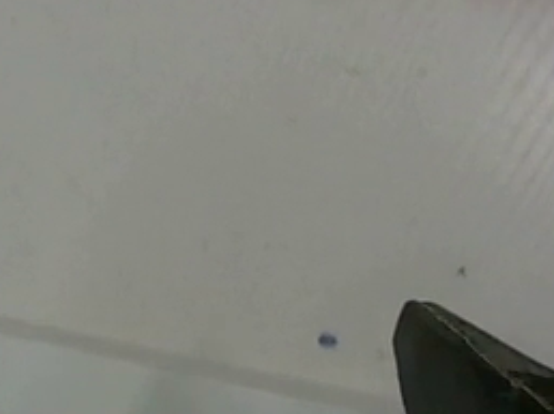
I'd like the distance from the camera to point (215, 174). (in mm) Tell me briefly.

Depth: 251 millimetres.

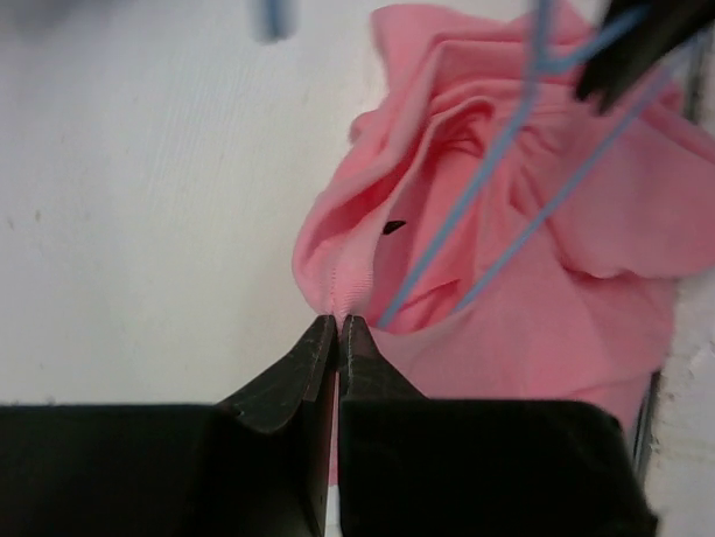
I'd like the distance from the camera to point (471, 340). (in mm) Tell me briefly.

Depth: 301 millimetres.

